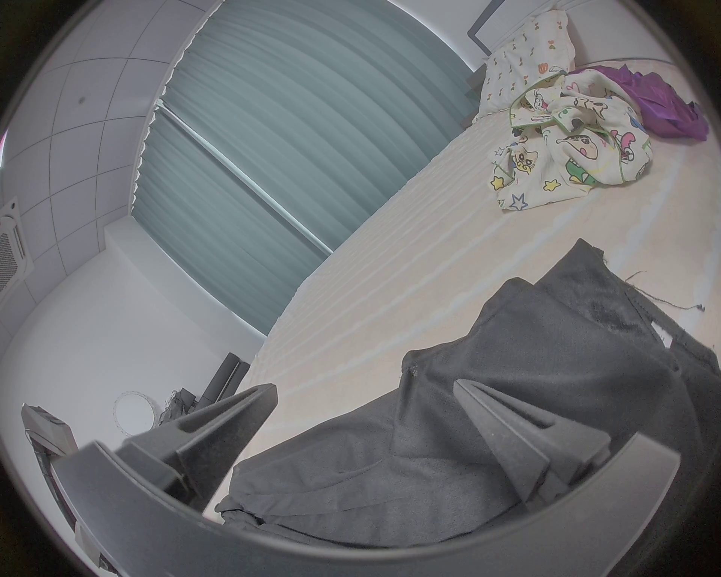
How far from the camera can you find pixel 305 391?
0.323 meters

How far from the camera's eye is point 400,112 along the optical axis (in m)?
1.038

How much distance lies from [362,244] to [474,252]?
590 mm

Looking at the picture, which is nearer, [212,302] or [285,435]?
[285,435]

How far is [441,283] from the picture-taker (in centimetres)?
24.4

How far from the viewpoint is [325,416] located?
0.238 meters

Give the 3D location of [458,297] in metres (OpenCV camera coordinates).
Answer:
(0.111, 0.010, 0.205)

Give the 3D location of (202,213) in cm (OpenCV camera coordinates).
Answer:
(-155.7, -74.9, 152.7)

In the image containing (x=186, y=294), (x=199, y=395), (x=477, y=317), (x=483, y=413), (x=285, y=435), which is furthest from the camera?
(x=186, y=294)

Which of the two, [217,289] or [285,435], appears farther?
[217,289]

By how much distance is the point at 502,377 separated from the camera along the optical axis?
0.328ft

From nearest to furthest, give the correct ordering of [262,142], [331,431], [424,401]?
[424,401] → [331,431] → [262,142]

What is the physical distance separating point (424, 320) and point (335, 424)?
0.163 m

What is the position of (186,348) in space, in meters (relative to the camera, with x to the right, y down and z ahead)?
(-1.954, 0.664, 1.678)

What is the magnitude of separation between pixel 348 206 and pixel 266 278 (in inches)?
44.27

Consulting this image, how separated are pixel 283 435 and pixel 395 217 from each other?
0.702 metres

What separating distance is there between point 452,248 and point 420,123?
1.374 meters

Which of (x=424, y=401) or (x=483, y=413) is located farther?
(x=424, y=401)

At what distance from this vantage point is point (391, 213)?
0.788 meters

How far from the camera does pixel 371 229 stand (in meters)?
0.865

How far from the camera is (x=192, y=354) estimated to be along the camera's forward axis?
1.698 meters

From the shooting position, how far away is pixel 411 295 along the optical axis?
281 millimetres

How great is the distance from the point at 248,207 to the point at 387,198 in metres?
1.202
